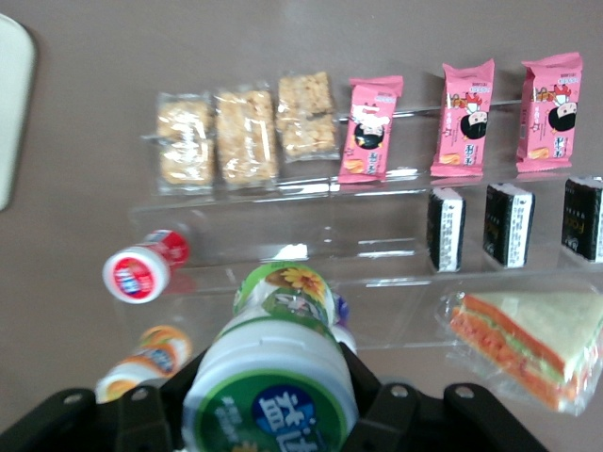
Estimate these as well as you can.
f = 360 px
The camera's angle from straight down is 15°.
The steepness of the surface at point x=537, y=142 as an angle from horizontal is 3°.
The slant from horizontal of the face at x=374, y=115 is 1°.
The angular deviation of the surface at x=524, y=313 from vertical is 16°.
